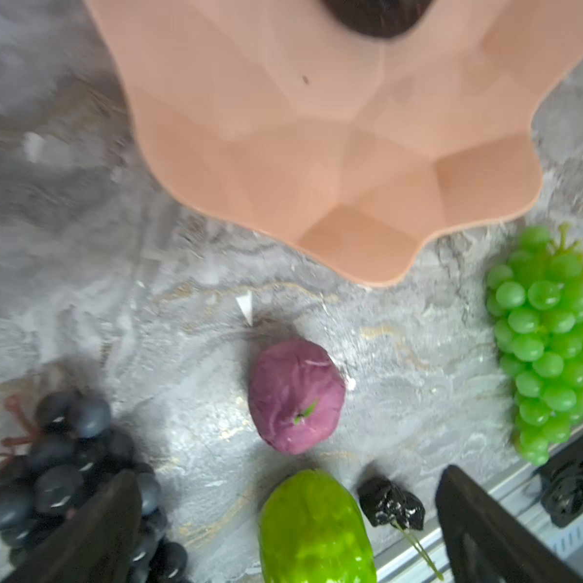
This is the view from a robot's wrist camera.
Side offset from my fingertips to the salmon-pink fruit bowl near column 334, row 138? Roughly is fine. 0.03 metres right
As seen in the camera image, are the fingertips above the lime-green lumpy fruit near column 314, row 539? Yes
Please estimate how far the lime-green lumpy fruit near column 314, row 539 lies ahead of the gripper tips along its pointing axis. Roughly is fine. Around 0.04 metres
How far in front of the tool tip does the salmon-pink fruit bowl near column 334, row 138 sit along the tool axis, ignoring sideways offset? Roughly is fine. Around 0.15 metres
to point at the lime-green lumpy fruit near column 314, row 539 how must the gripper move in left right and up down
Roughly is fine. 0.02 metres right, 0.10 metres down
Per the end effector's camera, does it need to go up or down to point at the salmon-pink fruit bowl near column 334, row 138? Up
